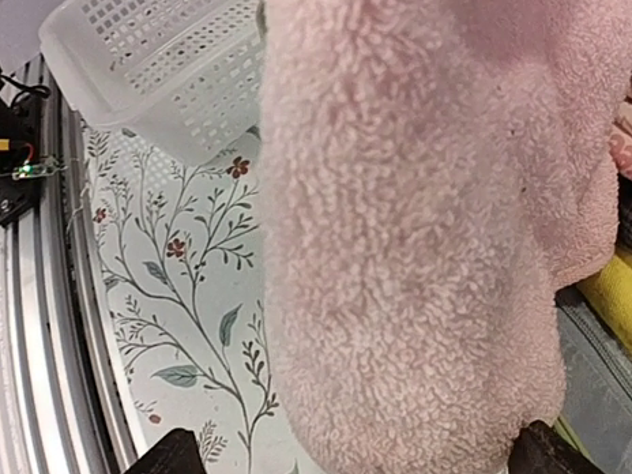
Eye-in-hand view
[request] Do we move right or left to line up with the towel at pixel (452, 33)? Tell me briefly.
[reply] From what I can see, right.
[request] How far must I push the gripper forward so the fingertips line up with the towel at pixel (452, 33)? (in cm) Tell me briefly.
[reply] It's 0.7 centimetres.
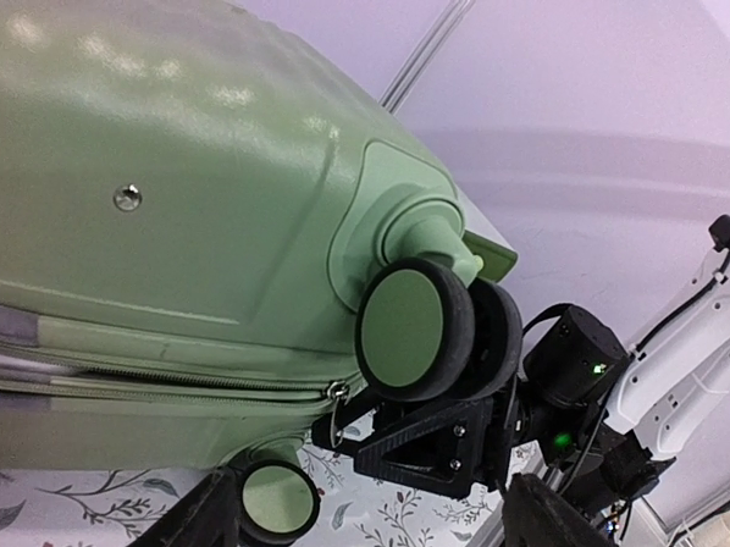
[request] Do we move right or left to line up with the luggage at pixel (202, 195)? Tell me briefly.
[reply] From what I can see, left.
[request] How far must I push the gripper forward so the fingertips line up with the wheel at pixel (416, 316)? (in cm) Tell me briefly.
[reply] It's 6.8 centimetres.
